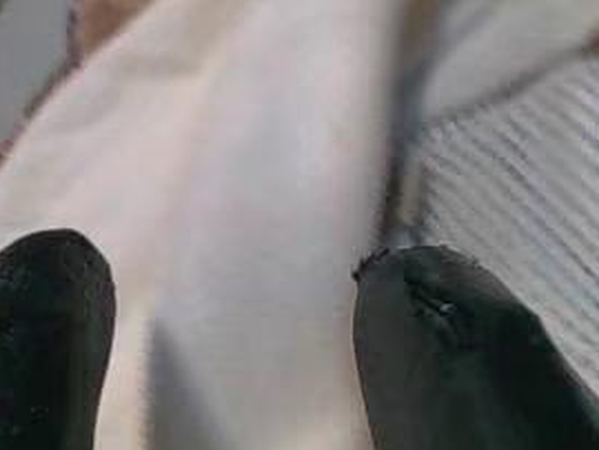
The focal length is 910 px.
Prompt: In this picture, how far from the camera is the surface at <537, 12>? No need to be exact.
Response: 15 cm.

Prompt: In this picture, how far from the camera is the surface at <247, 309>? No need to be exact.
Response: 12 cm.

Prompt: In this picture, how far from the camera is the surface at <347, 222>? No need to be exact.
Response: 13 cm.

Prompt: In this picture, how far from the camera is the surface at <566, 149>? No need to be exact.
Response: 13 cm.

Prompt: In this picture, how far from the camera is the surface at <511, 273>? No need to be exact.
Response: 12 cm.

Prompt: In this picture, how far from the camera is the surface at <544, 384>? No need to be exact.
Response: 7 cm.

Prompt: Estimate depth: the surface at <553, 408>. No need to be exact.
Response: 7 cm.

Prompt: Between the surface at <553, 408> and the surface at <566, 149>, how far is it? No need to be exact.
Response: 7 cm.

